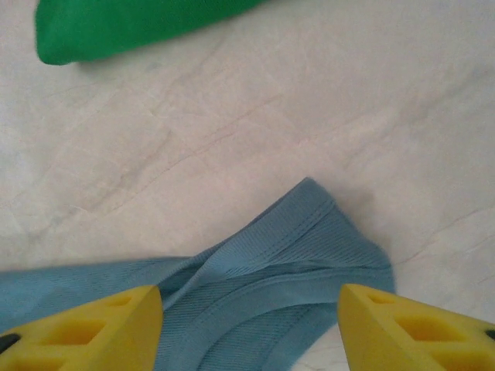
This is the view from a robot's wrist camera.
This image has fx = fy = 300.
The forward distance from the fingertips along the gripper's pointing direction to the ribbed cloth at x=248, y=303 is 0.066 metres.
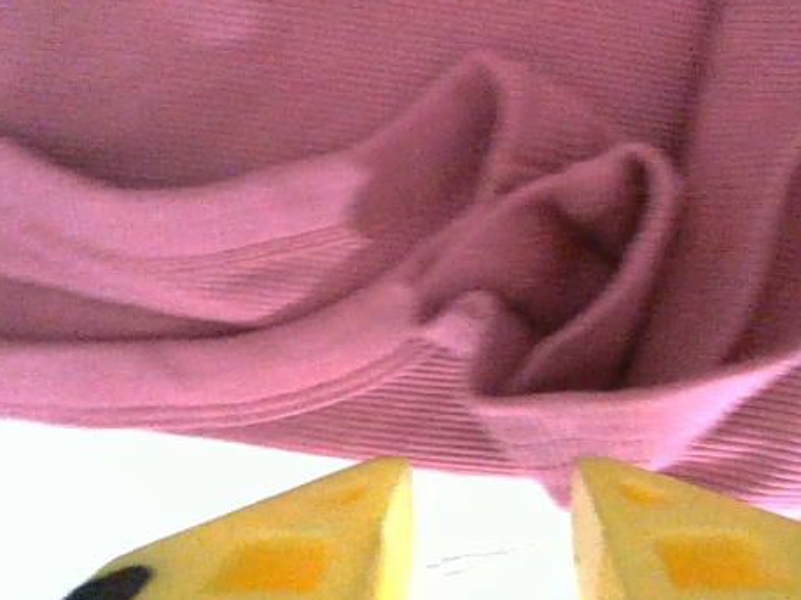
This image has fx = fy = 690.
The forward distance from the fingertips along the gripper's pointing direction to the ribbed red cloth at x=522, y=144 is 0.065 metres.
